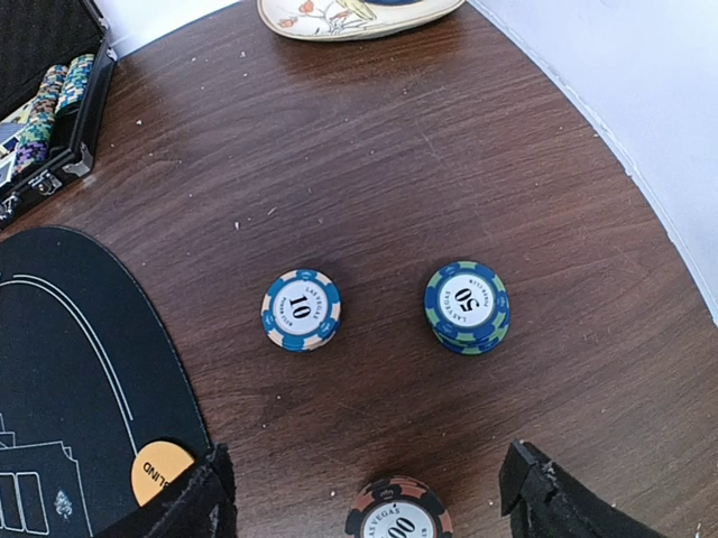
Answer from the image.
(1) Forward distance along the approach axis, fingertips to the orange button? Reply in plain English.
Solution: That'd be 44 mm.
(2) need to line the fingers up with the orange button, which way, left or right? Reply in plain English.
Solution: Confirmed: left.
